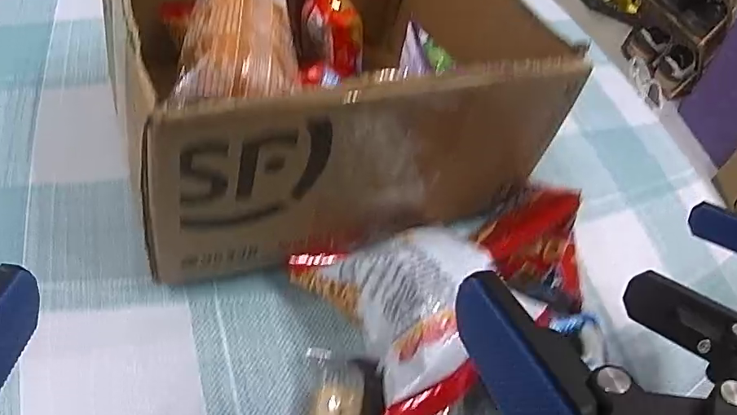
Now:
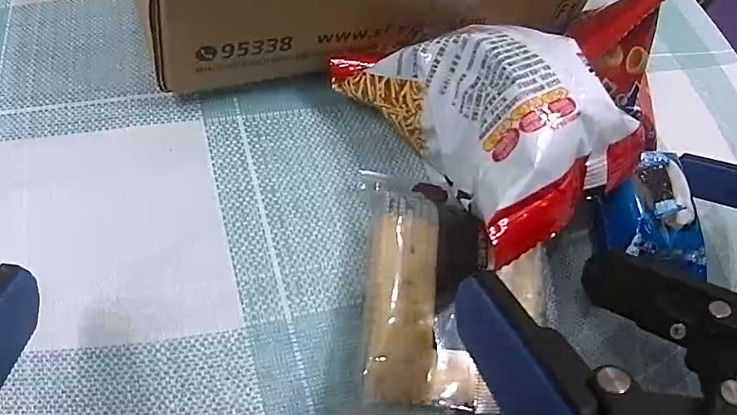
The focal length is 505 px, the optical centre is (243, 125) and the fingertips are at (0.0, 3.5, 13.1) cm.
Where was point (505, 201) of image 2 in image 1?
[401, 394]
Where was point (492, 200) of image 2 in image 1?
[393, 391]
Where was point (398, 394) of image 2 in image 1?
out of view
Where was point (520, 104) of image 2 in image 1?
[423, 321]
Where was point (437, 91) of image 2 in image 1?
[368, 295]
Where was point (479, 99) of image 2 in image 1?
[396, 309]
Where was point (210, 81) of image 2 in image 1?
[194, 275]
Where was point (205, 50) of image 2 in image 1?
[189, 260]
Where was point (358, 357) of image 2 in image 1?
out of view
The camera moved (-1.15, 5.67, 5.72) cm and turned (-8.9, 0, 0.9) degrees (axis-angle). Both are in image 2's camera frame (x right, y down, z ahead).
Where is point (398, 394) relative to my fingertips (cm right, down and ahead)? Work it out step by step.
Match in image 1: out of view, so can't triangulate
Depth ≈ 13.4 cm
Right of the camera ≈ 4.8 cm
Down from the camera ≈ 8.3 cm
From the fingertips = (right, down, depth) − fingertips = (4.8, 8.3, 13.4) − (0.0, 3.5, 13.1) = (4.8, 4.8, 0.3) cm
If I closed now, would that point be between the fingertips? no
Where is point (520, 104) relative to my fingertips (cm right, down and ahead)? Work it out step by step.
Match in image 1: (423, 321)
Lens distortion: too large to triangulate
Depth ≈ 14.7 cm
Right of the camera ≈ 9.1 cm
Down from the camera ≈ -0.7 cm
From the fingertips = (right, down, depth) − fingertips = (9.1, -0.7, 14.7) − (0.0, 3.5, 13.1) = (9.1, -4.2, 1.6) cm
If I closed now, would that point be between the fingertips? no
